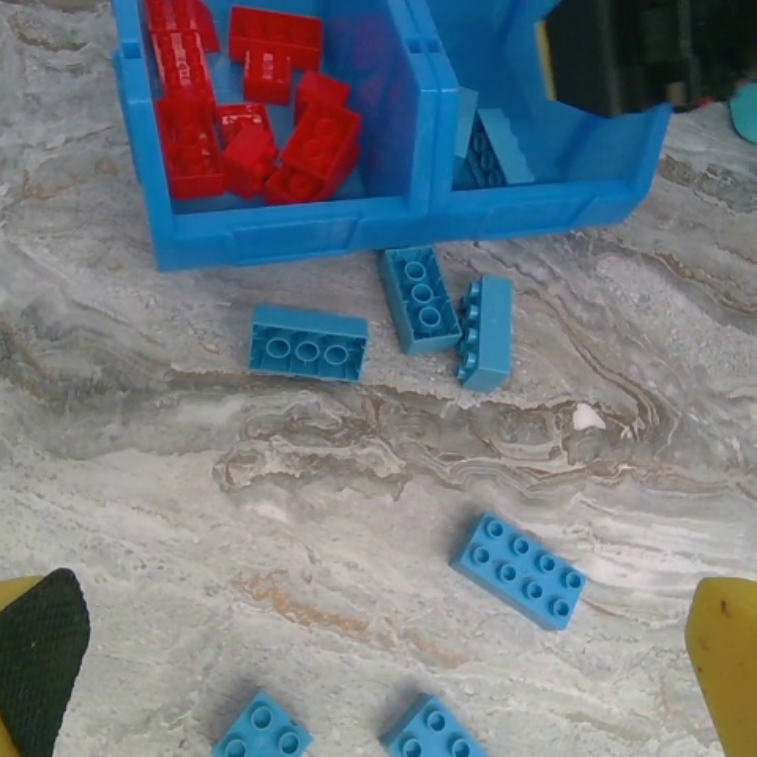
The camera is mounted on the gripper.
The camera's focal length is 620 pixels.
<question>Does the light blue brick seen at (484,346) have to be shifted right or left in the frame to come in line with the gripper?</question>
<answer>left</answer>
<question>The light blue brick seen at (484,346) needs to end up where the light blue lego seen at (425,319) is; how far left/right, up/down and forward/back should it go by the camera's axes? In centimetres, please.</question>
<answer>left 3.3, up 1.7 and forward 1.9</answer>
